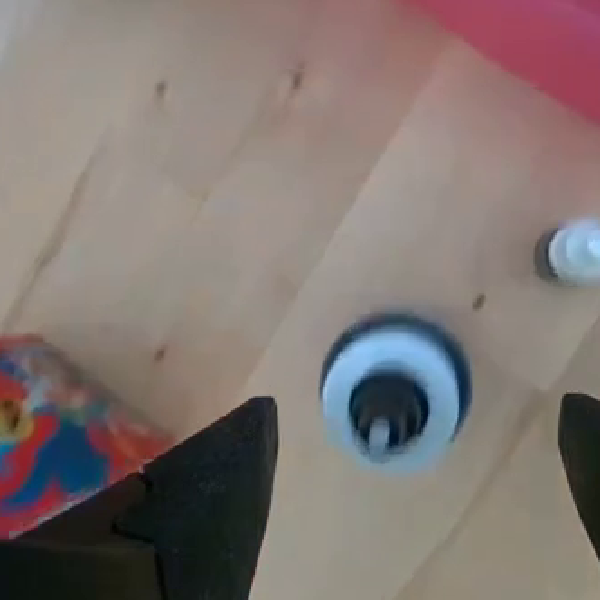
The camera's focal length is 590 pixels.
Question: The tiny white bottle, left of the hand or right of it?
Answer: right

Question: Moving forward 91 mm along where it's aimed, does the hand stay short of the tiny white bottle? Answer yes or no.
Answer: no

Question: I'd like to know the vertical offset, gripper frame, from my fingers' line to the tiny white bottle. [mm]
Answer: 16 up

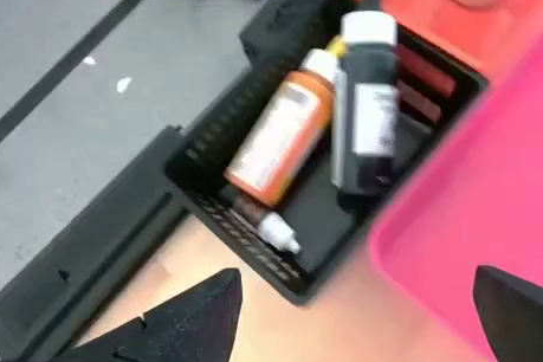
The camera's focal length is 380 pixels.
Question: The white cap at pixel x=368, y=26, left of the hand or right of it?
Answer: right

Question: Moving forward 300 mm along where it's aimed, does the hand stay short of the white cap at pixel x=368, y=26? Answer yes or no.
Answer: no

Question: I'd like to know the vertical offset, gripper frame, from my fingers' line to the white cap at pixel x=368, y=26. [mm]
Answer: 79 up

